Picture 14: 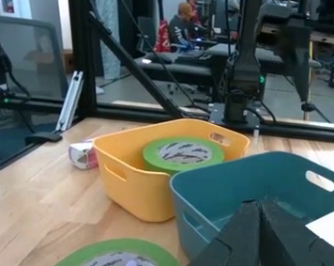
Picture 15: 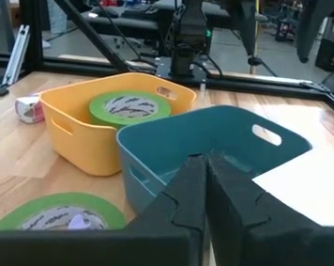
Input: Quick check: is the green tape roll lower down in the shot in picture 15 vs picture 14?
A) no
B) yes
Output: A
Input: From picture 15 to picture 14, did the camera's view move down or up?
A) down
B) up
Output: B
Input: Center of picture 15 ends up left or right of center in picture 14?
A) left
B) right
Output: B
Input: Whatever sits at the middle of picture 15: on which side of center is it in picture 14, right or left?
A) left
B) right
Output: B
